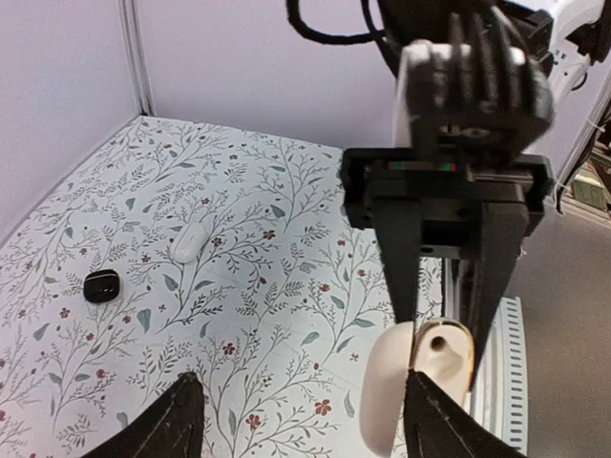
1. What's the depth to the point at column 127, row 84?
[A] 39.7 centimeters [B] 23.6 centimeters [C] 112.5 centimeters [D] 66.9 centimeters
D
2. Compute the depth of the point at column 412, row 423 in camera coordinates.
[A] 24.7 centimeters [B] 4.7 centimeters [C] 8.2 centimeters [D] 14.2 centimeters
C
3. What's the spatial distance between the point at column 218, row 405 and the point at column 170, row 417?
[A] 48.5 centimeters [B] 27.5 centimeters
B
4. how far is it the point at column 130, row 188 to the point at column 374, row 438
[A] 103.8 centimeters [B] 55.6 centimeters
B
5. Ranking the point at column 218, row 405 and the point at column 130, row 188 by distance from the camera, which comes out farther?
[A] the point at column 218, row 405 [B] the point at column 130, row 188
B
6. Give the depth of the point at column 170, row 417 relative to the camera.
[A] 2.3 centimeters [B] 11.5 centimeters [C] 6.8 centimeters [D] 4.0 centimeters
C
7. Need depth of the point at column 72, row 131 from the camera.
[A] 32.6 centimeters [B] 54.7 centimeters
B
